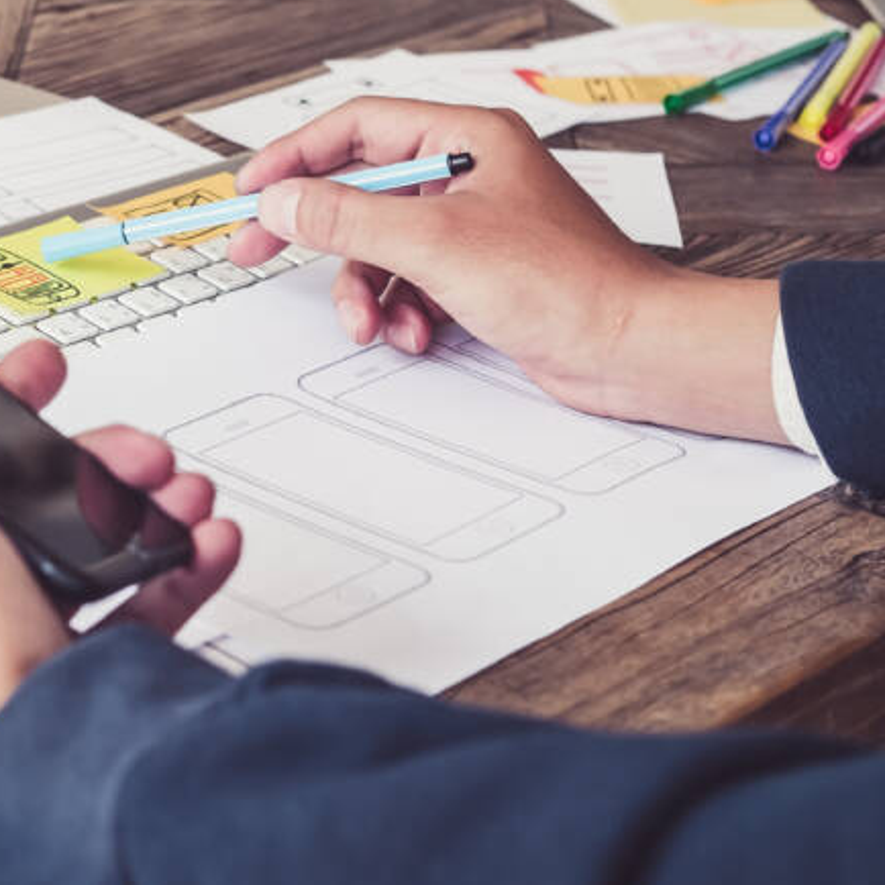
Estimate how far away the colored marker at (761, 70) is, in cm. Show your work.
Edges: (662, 110), (848, 36)
Physical size parallel to the image plane: about 10.8 cm
Size in pixels = sqrt((848 - 662)^2 + (110 - 36)^2) = 200 px
Focal length: about 2020 px
Distance from the camera = focal length * physical size / size in pixels = 2020 * 10.8 / 200 = 109.1 cm
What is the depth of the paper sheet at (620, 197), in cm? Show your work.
Edges: (553, 149), (683, 246)
Physical size parallel to the image plane: about 7.7 cm
Size in pixels = sqrt((683 - 553)^2 + (246 - 149)^2) = 162 px
Distance from the camera = focal length * physical size / size in pixels = 2020 * 7.7 / 162 = 96.0 cm
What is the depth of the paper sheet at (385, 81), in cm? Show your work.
Edges: (189, 118), (558, 103)
Physical size parallel to the image plane: about 19.4 cm
Size in pixels = sqrt((558 - 189)^2 + (118 - 103)^2) = 369 px
Distance from the camera = focal length * physical size / size in pixels = 2020 * 19.4 / 369 = 106.2 cm
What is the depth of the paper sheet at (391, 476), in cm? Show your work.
Edges: (50, 408), (829, 481)
Physical size parallel to the image plane: about 26.9 cm
Size in pixels = sqrt((829 - 50)^2 + (481 - 408)^2) = 782 px
Distance from the camera = focal length * physical size / size in pixels = 2020 * 26.9 / 782 = 69.5 cm
